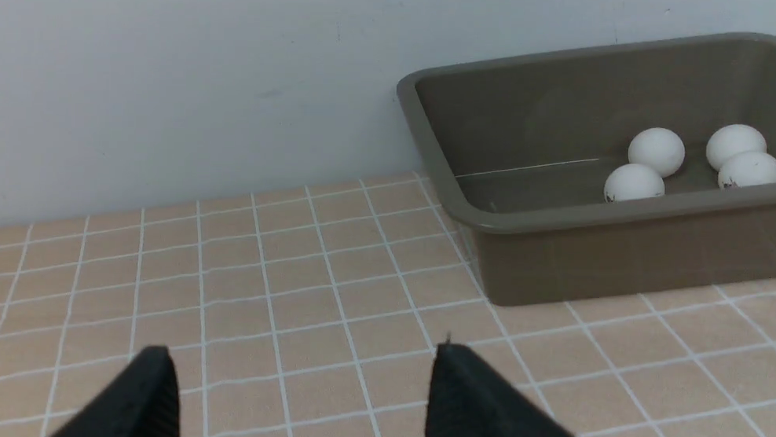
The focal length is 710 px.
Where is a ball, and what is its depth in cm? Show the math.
Pixel: (657, 149)
Edge pixels: (634, 139), (682, 161)
Size in pixels = √((682 - 634)² + (161 - 139)²) = 53 px
True size ≈ 3.9 cm
Distance = focal length · true size / size in pixels = 710 · 3.9 / 53 = 52.2 cm
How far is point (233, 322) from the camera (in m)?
0.48
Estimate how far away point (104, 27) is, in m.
0.54
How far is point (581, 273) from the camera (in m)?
0.44
